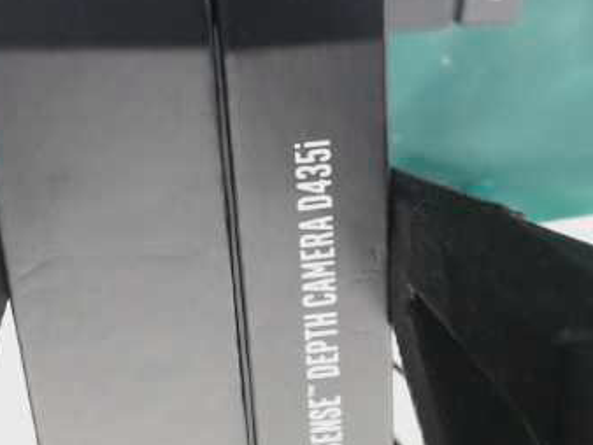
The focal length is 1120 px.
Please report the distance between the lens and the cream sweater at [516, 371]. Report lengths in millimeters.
I can't spot any cream sweater.

How far is it from the spot at pixel [69, 193] over to the spot at pixel [409, 323], in millimeters?
Roughly 49 mm in a straight line.

Depth estimate for the box at [164, 195], please. Report lengths in millimeters.
That's 151 mm.

